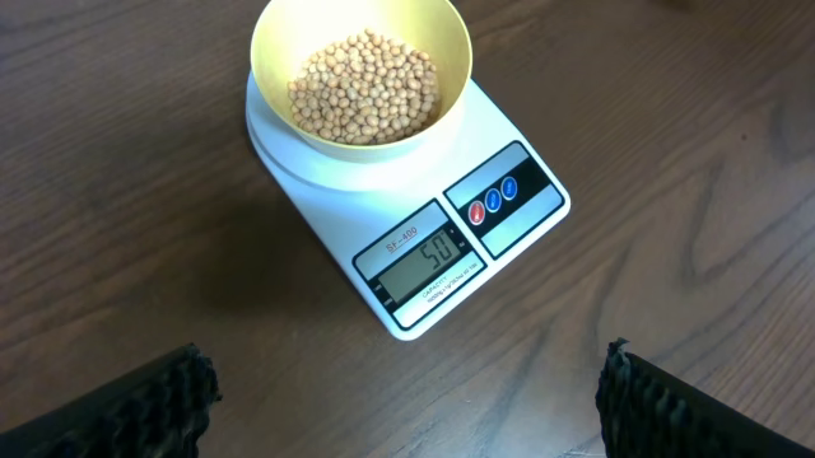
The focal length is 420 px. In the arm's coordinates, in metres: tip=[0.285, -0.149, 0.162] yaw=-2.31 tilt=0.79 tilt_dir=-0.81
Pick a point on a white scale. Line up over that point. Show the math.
White scale: at (423, 218)
Spot straight below the gripper: (390, 373)
Error right in the picture ≈ 0.019 m
Error up in the picture ≈ 0.093 m
Picture right, in the arm's axes = (cos(yaw), sin(yaw)) = (cos(-2.31), sin(-2.31)) = (-0.674, -0.739)
Picture up, in the arm's axes = (-sin(yaw), cos(yaw)) = (0.739, -0.674)
Move = error right × picture right + error up × picture up = 0.019 × (-0.674, -0.739) + 0.093 × (0.739, -0.674) = (0.056, -0.077) m
Target = tip + move = (0.285, -0.149) + (0.056, -0.077) = (0.341, -0.226) m
Length of the move = √(0.056² + (-0.077)²) = 0.095 m
Lined up before moving (within 0.02 m)? 0.095 ≥ 0.02, so no
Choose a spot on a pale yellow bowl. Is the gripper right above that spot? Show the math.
Pale yellow bowl: at (301, 24)
Spot straight below the gripper: (390, 373)
Error right in the picture ≈ -0.058 m
Error up in the picture ≈ 0.196 m
Picture right, in the arm's axes = (cos(yaw), sin(yaw)) = (cos(-2.31), sin(-2.31)) = (-0.674, -0.739)
Picture up, in the arm's axes = (-sin(yaw), cos(yaw)) = (0.739, -0.674)
Move = error right × picture right + error up × picture up = -0.058 × (-0.674, -0.739) + 0.196 × (0.739, -0.674) = (0.184, -0.089) m
Target = tip + move = (0.285, -0.149) + (0.184, -0.089) = (0.469, -0.238) m
Length of the move = √(0.184² + (-0.089)²) = 0.204 m
Lined up (within 0.02 m)? 0.204 ≥ 0.02, so no
